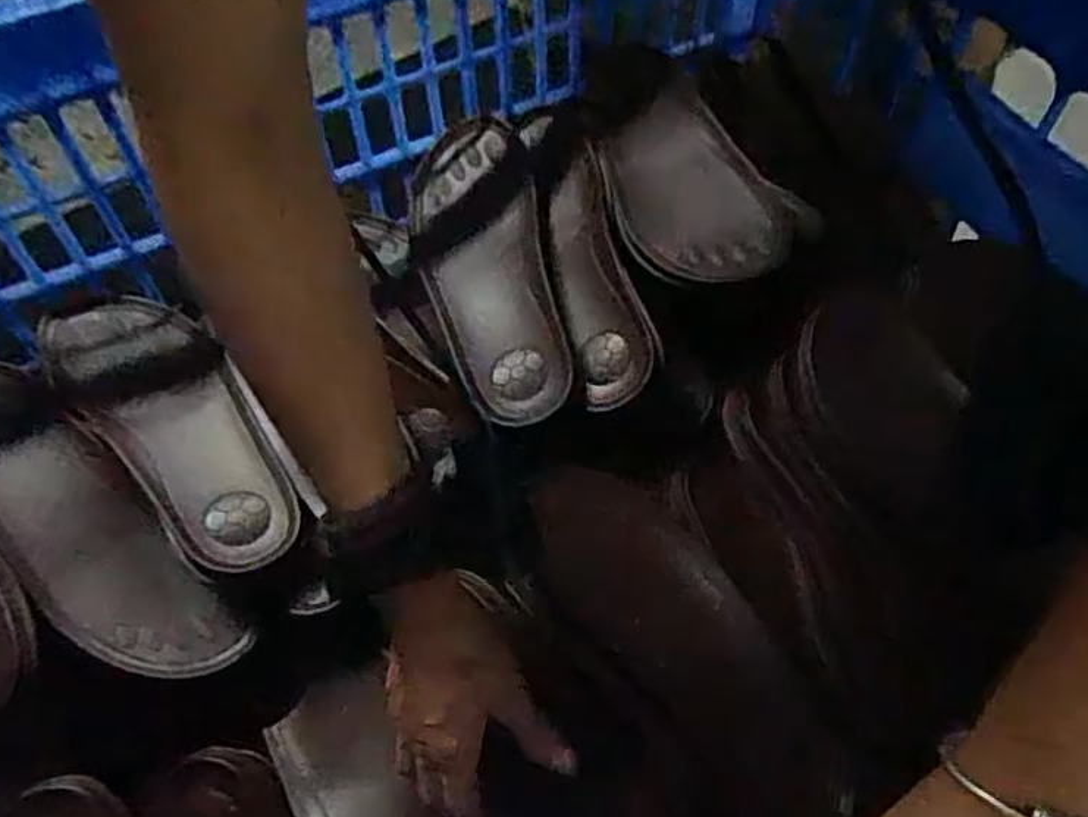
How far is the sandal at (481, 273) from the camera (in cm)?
62.0
